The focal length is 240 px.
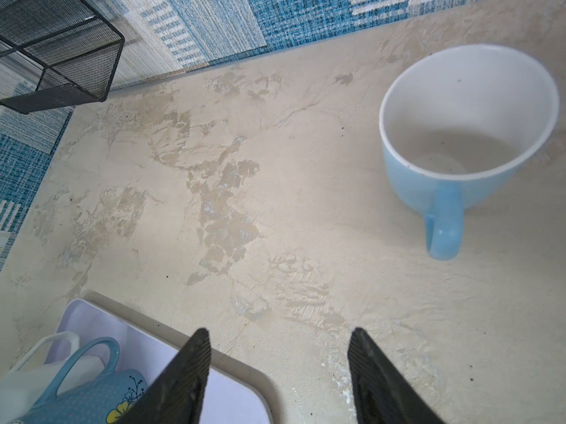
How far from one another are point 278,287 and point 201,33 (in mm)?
416

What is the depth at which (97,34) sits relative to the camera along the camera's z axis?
0.420 metres

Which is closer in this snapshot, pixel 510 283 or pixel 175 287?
pixel 510 283

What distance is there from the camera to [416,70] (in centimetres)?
15.8

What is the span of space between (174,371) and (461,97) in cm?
22.4

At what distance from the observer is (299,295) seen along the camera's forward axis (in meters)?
0.249

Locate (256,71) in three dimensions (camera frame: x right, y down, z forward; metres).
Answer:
(-0.042, -0.209, 0.378)

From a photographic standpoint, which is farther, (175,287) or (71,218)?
(71,218)

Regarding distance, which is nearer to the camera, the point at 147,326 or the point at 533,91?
the point at 533,91

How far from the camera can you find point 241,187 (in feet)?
1.057

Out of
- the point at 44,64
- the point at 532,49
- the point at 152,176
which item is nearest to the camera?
the point at 532,49

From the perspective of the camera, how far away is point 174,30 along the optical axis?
16.37 inches

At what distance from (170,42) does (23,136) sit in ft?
1.673

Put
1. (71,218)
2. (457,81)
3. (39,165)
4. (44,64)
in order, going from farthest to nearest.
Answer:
(39,165) > (44,64) > (71,218) > (457,81)

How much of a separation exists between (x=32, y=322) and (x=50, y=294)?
5.9 centimetres

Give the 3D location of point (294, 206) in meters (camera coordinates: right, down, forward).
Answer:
(0.014, -0.007, 0.282)

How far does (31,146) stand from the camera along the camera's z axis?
2.049 feet

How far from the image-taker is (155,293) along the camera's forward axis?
0.330 m

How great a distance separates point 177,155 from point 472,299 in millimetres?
417

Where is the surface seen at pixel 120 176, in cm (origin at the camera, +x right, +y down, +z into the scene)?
(-31.0, -6.3, 45.1)

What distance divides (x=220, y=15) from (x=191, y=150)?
203 millimetres

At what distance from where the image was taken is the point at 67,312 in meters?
0.378

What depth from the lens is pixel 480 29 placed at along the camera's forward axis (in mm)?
254
